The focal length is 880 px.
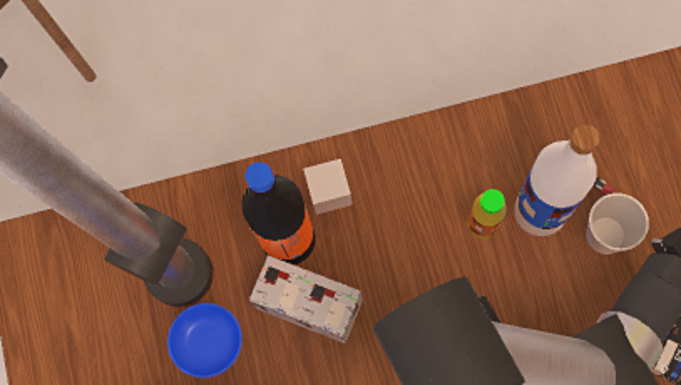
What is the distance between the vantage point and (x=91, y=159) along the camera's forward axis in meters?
2.09

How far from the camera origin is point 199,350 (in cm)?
122.2

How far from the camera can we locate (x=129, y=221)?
37.96 inches

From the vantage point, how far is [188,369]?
1203 mm

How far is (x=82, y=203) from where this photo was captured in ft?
2.85

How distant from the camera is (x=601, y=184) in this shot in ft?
4.10

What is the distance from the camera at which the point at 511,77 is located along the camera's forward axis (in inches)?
82.36
